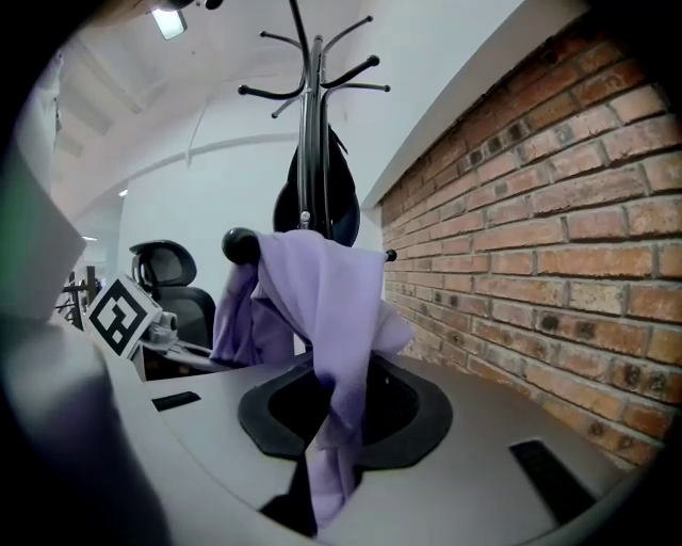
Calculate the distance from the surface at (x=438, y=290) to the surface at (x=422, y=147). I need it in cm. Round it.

49 cm or so.

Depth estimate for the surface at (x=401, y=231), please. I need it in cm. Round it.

77 cm or so.

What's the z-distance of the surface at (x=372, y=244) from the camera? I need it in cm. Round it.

It's about 102 cm away.

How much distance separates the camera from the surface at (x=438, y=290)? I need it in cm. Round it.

I'd say 52 cm.

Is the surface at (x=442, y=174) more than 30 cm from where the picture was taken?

yes

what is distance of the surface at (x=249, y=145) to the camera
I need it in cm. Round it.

About 99 cm from the camera.

